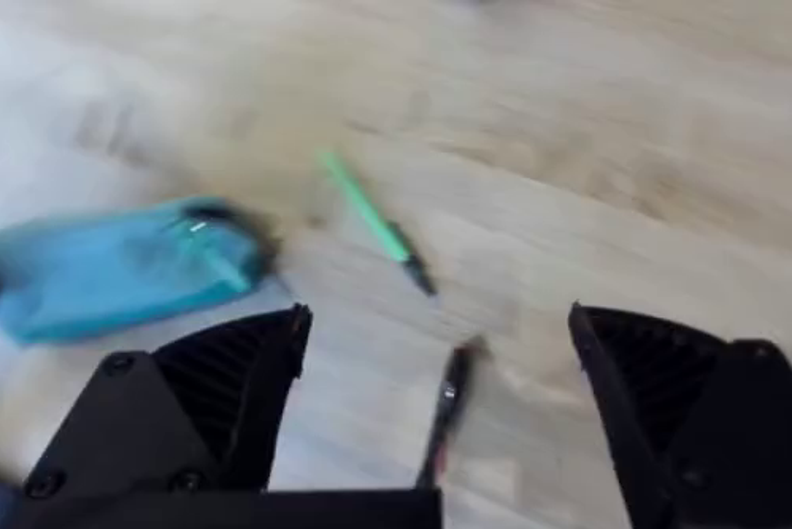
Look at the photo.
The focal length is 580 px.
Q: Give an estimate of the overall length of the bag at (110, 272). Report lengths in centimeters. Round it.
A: I'd put the bag at (110, 272) at 18 cm.
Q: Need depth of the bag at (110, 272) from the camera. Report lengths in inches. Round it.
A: The bag at (110, 272) sits about 16 in away.
